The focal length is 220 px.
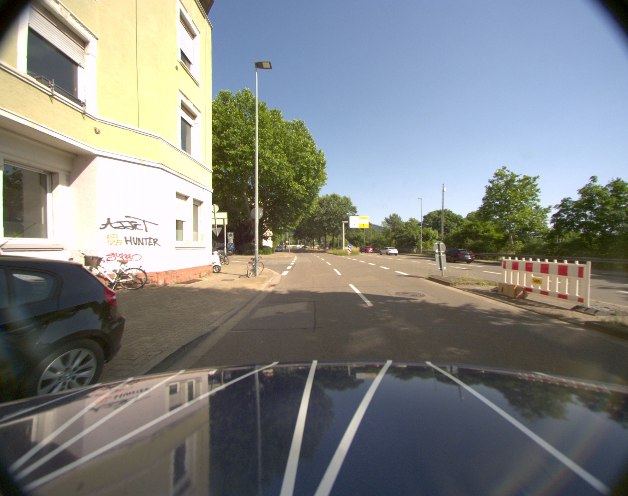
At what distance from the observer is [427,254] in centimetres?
3633

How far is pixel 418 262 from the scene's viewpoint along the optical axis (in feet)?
67.7

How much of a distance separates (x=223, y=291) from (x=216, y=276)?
13.2ft

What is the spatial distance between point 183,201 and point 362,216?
127 feet

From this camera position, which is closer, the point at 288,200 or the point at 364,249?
the point at 288,200

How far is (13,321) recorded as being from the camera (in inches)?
71.0

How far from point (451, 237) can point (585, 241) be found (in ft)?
50.7

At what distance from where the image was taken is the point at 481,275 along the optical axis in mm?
11921

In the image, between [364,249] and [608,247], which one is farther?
[364,249]

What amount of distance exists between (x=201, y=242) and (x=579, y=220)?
86.5 ft

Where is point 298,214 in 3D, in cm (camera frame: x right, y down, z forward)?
(-283, -583, 3621)

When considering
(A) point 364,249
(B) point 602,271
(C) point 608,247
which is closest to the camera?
(B) point 602,271

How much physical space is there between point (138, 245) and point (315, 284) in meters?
6.38

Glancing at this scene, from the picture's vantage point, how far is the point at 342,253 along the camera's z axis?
1330 inches

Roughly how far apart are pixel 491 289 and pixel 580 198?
708 inches

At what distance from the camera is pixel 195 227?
1014 cm

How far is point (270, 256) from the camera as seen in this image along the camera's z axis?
1284 inches

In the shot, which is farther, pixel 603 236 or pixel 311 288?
pixel 603 236

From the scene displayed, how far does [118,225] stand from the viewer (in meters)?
6.74

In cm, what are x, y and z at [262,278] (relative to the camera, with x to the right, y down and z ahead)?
(-260, 137, 1086)

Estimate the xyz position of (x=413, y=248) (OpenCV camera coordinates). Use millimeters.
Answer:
(19394, -398, 43320)

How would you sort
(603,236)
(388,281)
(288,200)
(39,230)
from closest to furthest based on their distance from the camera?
(39,230) → (388,281) → (603,236) → (288,200)

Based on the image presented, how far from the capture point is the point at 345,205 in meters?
46.7
